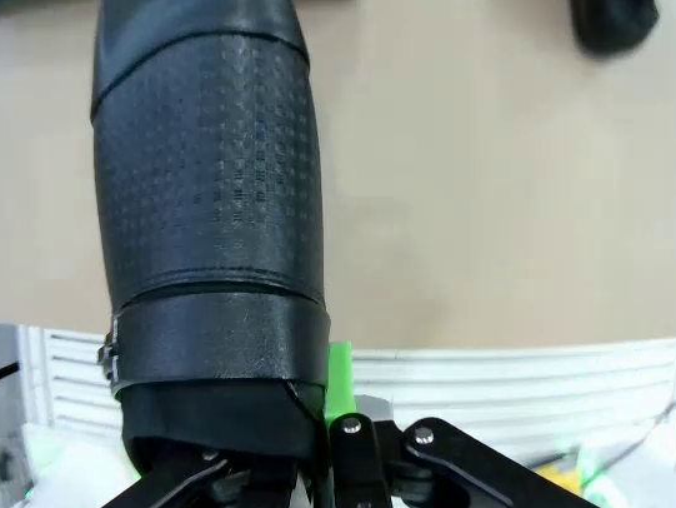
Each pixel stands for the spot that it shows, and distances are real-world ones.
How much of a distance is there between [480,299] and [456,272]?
1.43 inches

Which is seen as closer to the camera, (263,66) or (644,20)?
(263,66)

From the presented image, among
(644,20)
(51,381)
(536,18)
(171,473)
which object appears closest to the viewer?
(171,473)

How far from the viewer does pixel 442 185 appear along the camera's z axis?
15.87 inches

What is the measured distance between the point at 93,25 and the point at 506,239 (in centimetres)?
46.7

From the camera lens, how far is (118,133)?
0.119m

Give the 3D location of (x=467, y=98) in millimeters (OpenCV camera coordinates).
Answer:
(123, -145, 397)

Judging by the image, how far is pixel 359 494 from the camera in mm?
85

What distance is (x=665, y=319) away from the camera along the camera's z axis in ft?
1.398

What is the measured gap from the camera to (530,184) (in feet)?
1.333

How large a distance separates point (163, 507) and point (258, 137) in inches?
3.70

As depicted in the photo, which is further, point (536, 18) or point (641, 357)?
point (641, 357)

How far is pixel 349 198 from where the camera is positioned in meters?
0.401

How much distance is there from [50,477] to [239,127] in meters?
0.580

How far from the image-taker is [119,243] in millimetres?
114

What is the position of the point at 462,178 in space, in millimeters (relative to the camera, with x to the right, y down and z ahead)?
(115, -69, 403)

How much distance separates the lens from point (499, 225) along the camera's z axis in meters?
0.408

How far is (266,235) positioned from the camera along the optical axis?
0.372 feet

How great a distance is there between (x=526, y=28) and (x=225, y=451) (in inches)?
18.00

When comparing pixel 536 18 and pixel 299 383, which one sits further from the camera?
pixel 536 18

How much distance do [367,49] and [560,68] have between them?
0.200m

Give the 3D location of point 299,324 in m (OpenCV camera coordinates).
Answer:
(-0.010, 0.018, 0.114)

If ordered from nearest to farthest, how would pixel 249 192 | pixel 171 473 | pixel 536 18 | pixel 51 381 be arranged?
pixel 171 473 < pixel 249 192 < pixel 536 18 < pixel 51 381
